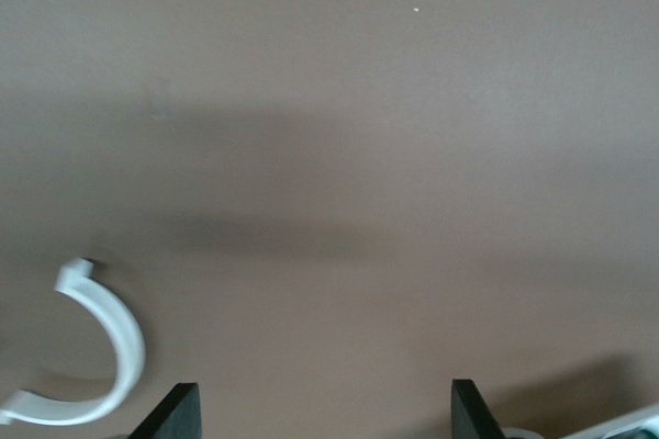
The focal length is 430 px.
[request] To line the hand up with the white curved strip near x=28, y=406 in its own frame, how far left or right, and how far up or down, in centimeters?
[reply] You'd move 31.6 cm to the left and 13.6 cm down.
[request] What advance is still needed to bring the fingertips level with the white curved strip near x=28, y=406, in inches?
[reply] 9.6 in ahead.
